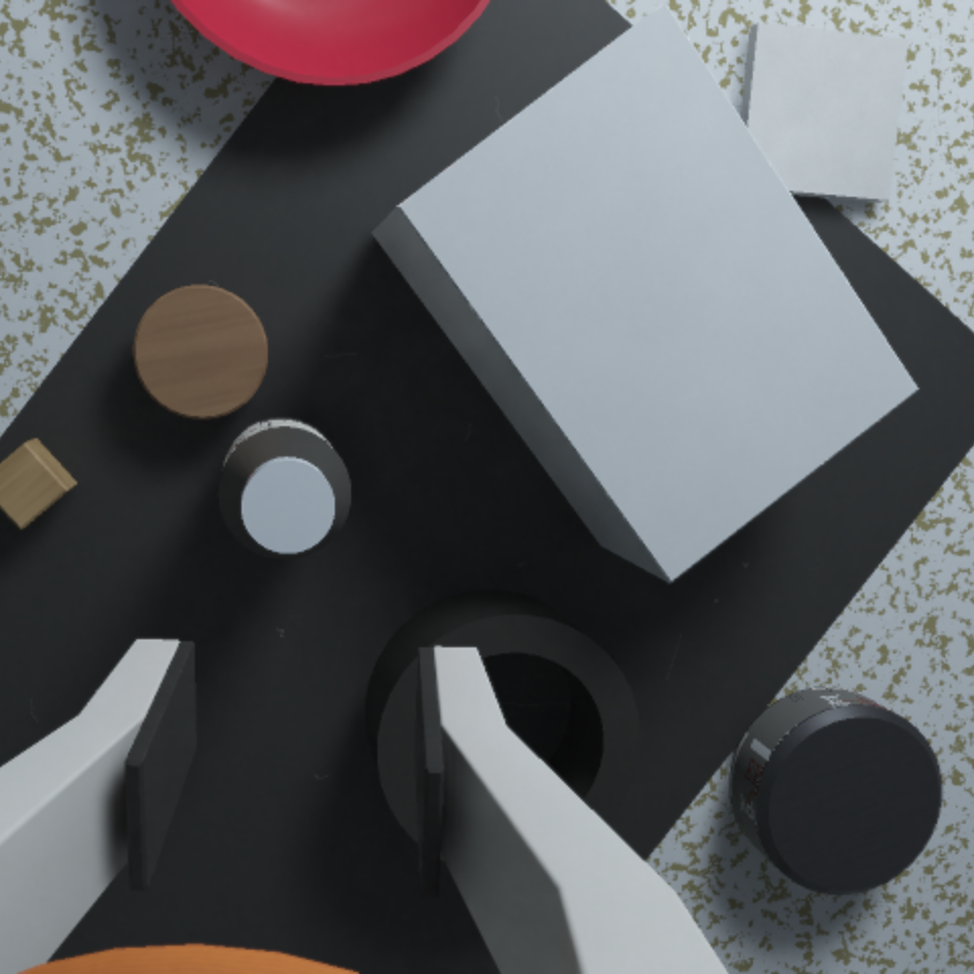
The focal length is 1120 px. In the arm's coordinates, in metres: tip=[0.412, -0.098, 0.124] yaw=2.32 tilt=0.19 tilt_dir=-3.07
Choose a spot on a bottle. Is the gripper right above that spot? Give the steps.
Bottle: at (283, 490)
Going straight down, the gripper lands at: (277, 517)
Error right in the image ≈ 0.002 m
Error up in the image ≈ 0.009 m
Image right, in the arm's axes = (cos(yaw), sin(yaw)) = (cos(2.32), sin(2.32)) = (-0.681, 0.732)
Image up, in the arm's axes = (-sin(yaw), cos(yaw)) = (-0.732, -0.681)
Move = error right × image right + error up × image up = 0.002 × (-0.681, 0.732) + 0.009 × (-0.732, -0.681) = (-0.008, -0.005) m
Goal = tip + move = (0.412, -0.098) + (-0.008, -0.005) = (0.404, -0.103) m
Length of the move = √((-0.008)² + (-0.005)²) = 0.009 m
Lined up (within 0.02 m)? 0.009 < 0.02, so yes
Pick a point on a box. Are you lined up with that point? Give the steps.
Box: at (648, 301)
Going straight down, the gripper lands at: (277, 517)
Error right in the image ≈ 0.129 m
Error up in the image ≈ 0.074 m
Image right, in the arm's axes = (cos(yaw), sin(yaw)) = (cos(2.32), sin(2.32)) = (-0.681, 0.732)
Image up, in the arm's axes = (-sin(yaw), cos(yaw)) = (-0.732, -0.681)
Move = error right × image right + error up × image up = 0.129 × (-0.681, 0.732) + 0.074 × (-0.732, -0.681) = (-0.142, 0.044) m
Goal = tip + move = (0.412, -0.098) + (-0.142, 0.044) = (0.270, -0.054) m
Length of the move = √((-0.142)² + 0.044²) = 0.149 m
Lined up (within 0.02 m)? 0.149 ≥ 0.02, so no
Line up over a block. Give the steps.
Block: at (27, 483)
Going straight down, the gripper lands at: (277, 517)
Error right in the image ≈ -0.094 m
Error up in the image ≈ 0.000 m
Image right, in the arm's axes = (cos(yaw), sin(yaw)) = (cos(2.32), sin(2.32)) = (-0.681, 0.732)
Image up, in the arm's axes = (-sin(yaw), cos(yaw)) = (-0.732, -0.681)
Move = error right × image right + error up × image up = -0.094 × (-0.681, 0.732) + 0.000 × (-0.732, -0.681) = (0.064, -0.069) m
Goal = tip + move = (0.412, -0.098) + (0.064, -0.069) = (0.476, -0.167) m
Length of the move = √(0.064² + (-0.069)²) = 0.094 m
Lined up before moving (within 0.02 m)? 0.094 ≥ 0.02, so no
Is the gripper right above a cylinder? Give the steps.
Cylinder: at (199, 352)
Going straight down, the gripper lands at: (277, 517)
Error right in the image ≈ -0.029 m
Error up in the image ≈ 0.053 m
Image right, in the arm's axes = (cos(yaw), sin(yaw)) = (cos(2.32), sin(2.32)) = (-0.681, 0.732)
Image up, in the arm's axes = (-sin(yaw), cos(yaw)) = (-0.732, -0.681)
Move = error right × image right + error up × image up = -0.029 × (-0.681, 0.732) + 0.053 × (-0.732, -0.681) = (-0.019, -0.057) m
Goal = tip + move = (0.412, -0.098) + (-0.019, -0.057) = (0.393, -0.155) m
Length of the move = √((-0.019)² + (-0.057)²) = 0.060 m
Lined up (within 0.02 m)? 0.060 ≥ 0.02, so no
